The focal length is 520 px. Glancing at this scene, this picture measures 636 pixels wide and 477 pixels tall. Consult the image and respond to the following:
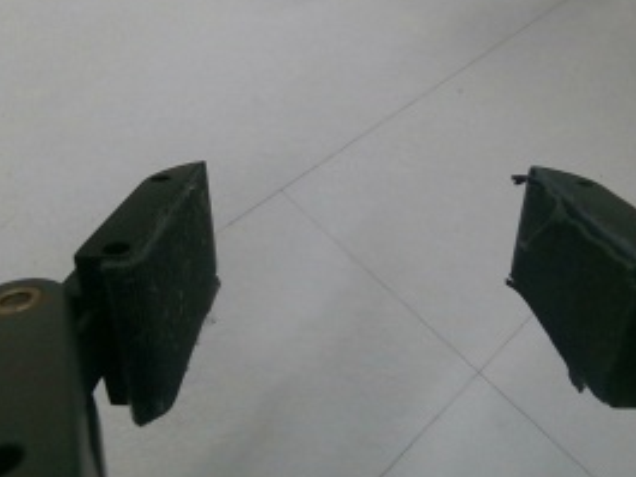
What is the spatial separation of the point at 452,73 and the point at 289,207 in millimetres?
102

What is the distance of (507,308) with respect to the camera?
0.169 metres

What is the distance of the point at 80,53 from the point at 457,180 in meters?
0.170

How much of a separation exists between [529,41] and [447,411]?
182mm

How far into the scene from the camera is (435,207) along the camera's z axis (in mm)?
190

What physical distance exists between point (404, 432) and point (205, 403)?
57 mm

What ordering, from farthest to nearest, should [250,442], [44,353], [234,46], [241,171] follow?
[234,46] → [241,171] → [250,442] → [44,353]

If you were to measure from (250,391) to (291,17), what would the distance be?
17.8 centimetres

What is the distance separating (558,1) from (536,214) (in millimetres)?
212

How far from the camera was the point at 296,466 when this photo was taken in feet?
0.460

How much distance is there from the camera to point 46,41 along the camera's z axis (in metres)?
0.234

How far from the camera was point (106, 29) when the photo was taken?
0.240 metres

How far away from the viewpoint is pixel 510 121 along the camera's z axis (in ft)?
0.707

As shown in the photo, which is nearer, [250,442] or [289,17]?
[250,442]

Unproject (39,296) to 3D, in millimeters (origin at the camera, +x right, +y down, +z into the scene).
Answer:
(-41, 9, 78)

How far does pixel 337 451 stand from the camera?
14.3cm

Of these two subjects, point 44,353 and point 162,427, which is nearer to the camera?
point 44,353

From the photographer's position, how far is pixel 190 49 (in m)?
0.235

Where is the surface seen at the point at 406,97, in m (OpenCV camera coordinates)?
(0.038, -0.060, 0.222)

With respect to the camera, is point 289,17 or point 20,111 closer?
point 20,111

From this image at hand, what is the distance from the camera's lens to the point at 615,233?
3.22 inches

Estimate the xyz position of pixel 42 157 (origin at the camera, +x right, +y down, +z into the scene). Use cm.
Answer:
(-10.3, -3.0, 19.7)

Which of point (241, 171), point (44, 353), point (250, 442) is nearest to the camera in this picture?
point (44, 353)
